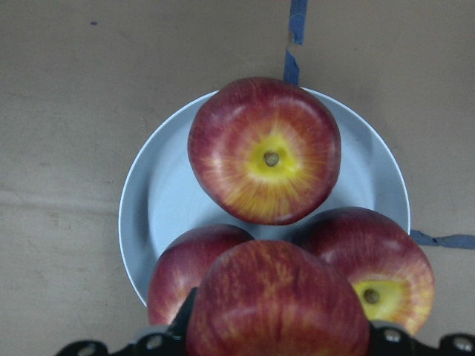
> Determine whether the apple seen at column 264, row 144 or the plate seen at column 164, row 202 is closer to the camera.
I'd say the apple.
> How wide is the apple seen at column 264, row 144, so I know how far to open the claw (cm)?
Somewhere near 8 centimeters.
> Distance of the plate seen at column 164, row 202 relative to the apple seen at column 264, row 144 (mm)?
Looks like 96 millimeters.
